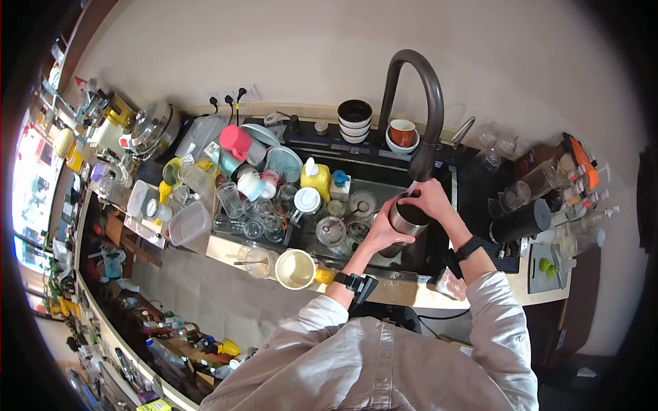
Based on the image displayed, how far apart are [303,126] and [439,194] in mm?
441

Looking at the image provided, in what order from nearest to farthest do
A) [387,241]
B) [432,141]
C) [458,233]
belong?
[432,141] → [458,233] → [387,241]

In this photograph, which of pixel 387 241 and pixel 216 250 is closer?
pixel 387 241

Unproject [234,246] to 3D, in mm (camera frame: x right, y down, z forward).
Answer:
(-293, 138, 562)

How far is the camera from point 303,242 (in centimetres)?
75.7

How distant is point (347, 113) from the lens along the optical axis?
1.811 ft

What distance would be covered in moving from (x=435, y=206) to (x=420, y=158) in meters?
0.12

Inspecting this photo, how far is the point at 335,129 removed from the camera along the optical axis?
61.8 centimetres

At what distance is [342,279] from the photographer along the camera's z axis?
0.40m

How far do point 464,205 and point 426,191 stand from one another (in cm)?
27.2

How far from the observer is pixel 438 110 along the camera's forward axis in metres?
0.28

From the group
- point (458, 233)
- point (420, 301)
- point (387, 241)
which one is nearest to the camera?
point (458, 233)

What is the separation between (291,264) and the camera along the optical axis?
525 millimetres

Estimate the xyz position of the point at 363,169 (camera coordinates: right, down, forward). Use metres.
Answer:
(0.126, -0.129, 0.885)

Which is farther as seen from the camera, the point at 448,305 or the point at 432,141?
the point at 448,305

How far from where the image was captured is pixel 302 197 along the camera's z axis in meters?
0.58

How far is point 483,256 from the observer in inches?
12.83

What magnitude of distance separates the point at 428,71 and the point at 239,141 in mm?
510

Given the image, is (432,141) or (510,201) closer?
(432,141)

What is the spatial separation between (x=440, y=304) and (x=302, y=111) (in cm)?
75.5

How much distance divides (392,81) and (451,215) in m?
0.31

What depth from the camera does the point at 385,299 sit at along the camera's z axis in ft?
1.67

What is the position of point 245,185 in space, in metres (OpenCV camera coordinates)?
(-0.242, -0.041, 0.541)
